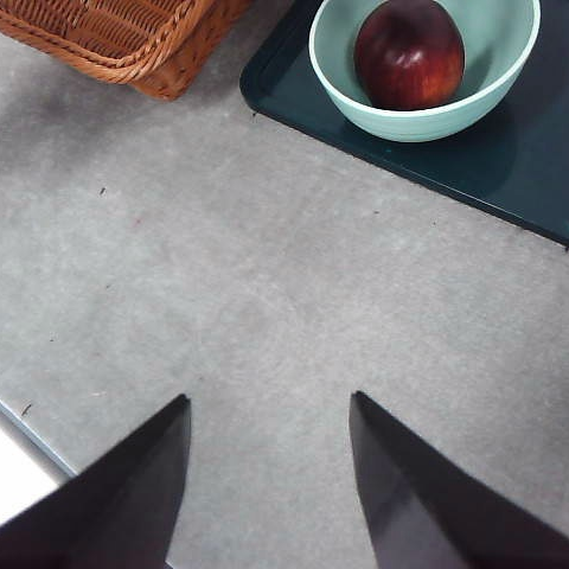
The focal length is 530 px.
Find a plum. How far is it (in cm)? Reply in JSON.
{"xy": [409, 53], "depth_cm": 28.5}
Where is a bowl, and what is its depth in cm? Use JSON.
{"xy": [336, 65], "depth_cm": 32.0}
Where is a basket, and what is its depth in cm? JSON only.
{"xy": [117, 36], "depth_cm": 43.2}
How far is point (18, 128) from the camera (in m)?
0.436
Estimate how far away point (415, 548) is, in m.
0.082
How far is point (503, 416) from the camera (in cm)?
26.2
